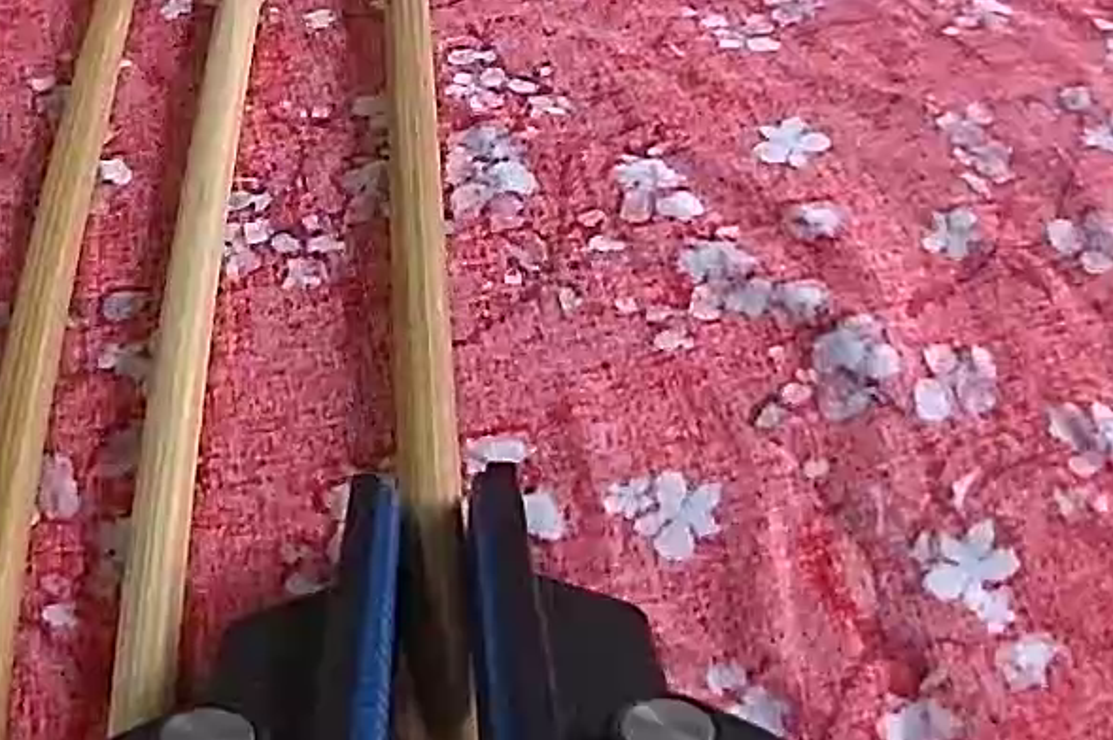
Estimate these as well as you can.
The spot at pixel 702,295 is 0.0 inches above the table.
